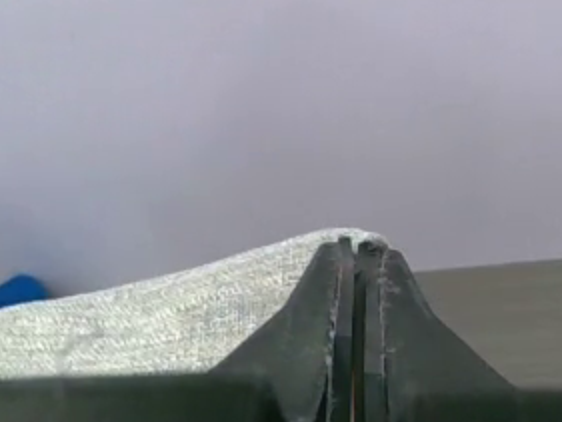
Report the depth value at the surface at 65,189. approx. 99.2 centimetres
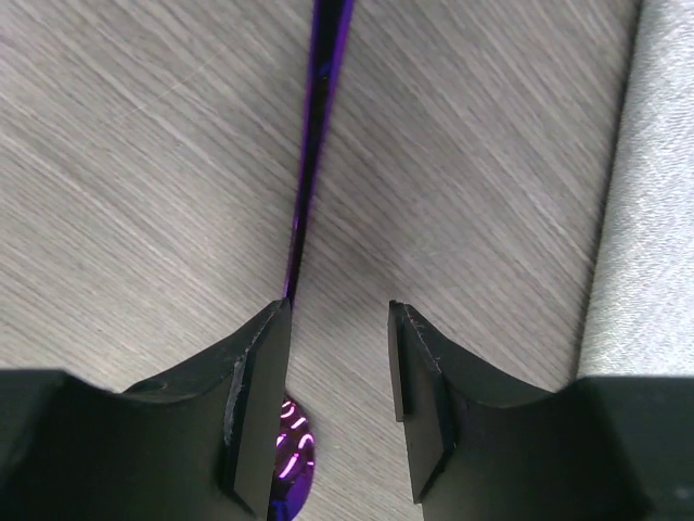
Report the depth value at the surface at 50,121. approx. 13.1 centimetres
